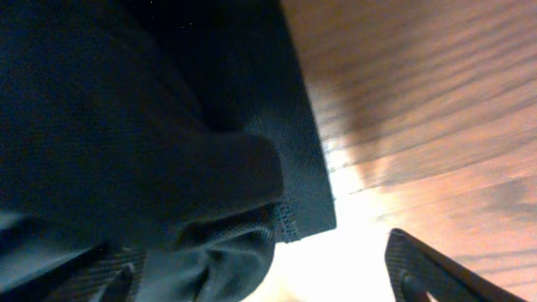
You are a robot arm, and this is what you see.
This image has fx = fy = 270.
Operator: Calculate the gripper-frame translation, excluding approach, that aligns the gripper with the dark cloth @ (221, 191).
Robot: left 1.4 centimetres and up 2.3 centimetres
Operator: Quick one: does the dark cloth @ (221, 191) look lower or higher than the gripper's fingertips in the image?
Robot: higher
